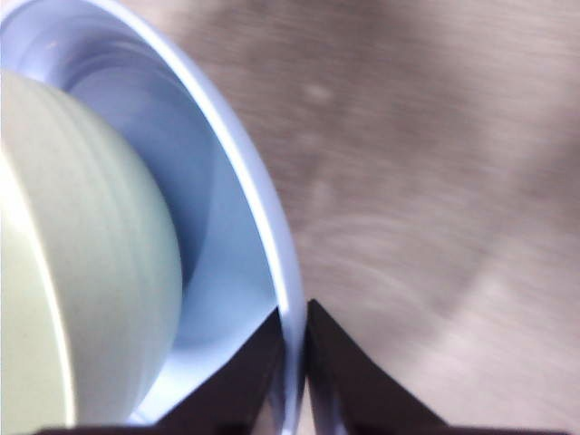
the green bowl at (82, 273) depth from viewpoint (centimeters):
8.5
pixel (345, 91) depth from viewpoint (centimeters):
17.4
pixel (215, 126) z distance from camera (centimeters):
9.5
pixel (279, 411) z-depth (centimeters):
9.7
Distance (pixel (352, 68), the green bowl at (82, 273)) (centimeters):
13.2
